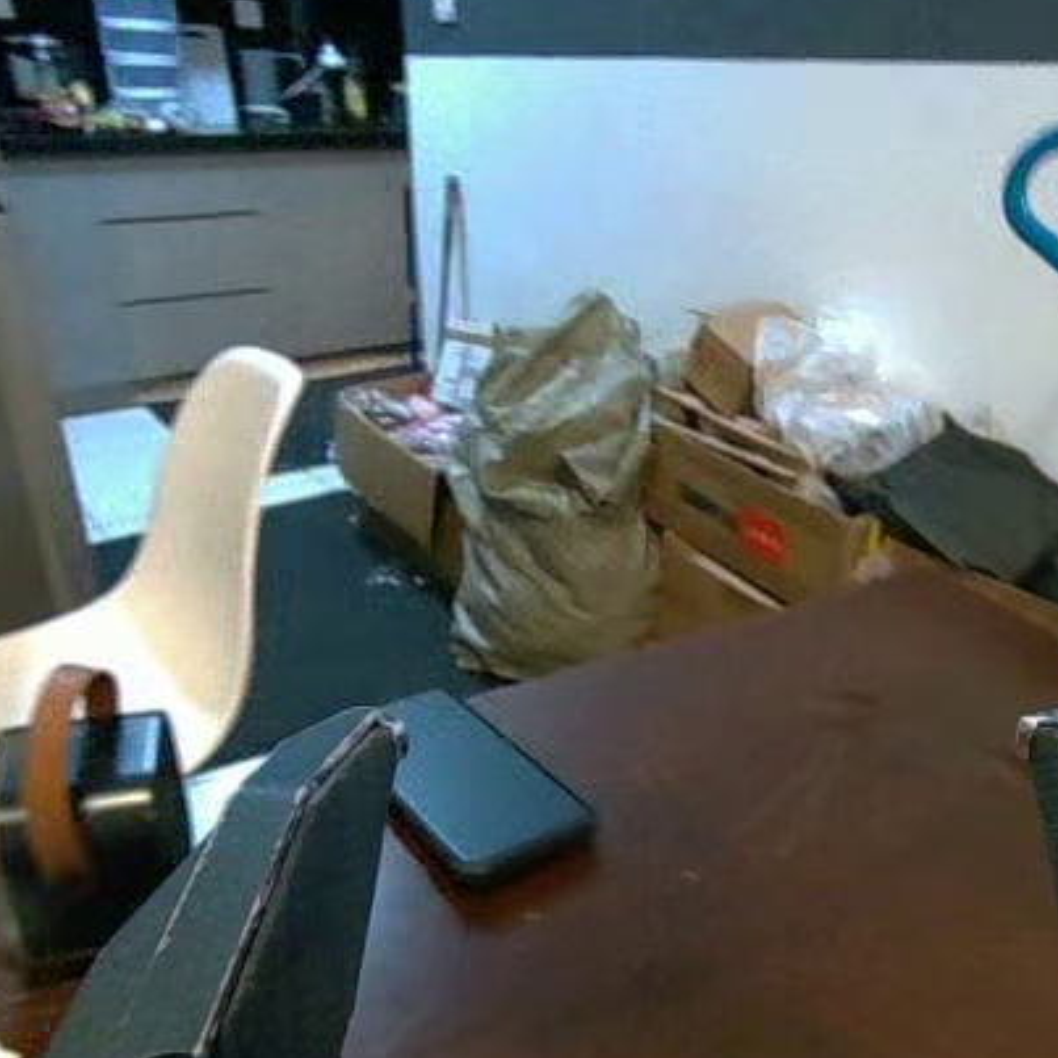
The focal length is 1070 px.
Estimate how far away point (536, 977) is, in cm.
40.4
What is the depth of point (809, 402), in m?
1.415
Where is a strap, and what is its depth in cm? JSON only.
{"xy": [64, 859], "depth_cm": 36.9}
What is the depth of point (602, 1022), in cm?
38.9
